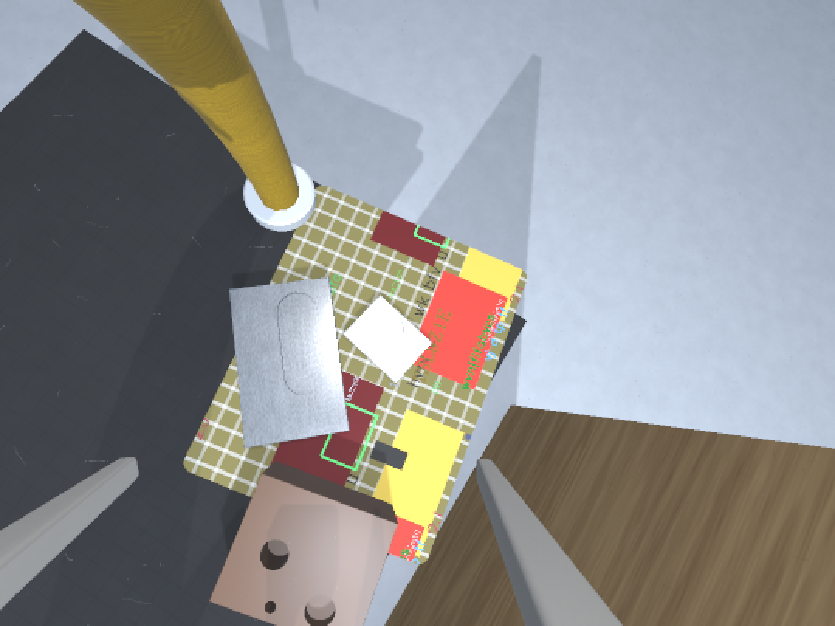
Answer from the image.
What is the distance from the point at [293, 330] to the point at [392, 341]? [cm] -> 12.2 cm
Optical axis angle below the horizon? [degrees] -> 76°
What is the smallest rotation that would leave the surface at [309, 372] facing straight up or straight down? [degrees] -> 0°
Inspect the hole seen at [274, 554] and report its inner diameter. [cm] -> 2.8 cm
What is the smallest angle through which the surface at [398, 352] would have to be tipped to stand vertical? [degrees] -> 90°
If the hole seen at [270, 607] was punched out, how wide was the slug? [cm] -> 1.1 cm
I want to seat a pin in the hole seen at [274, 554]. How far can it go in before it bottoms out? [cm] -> 3.2 cm
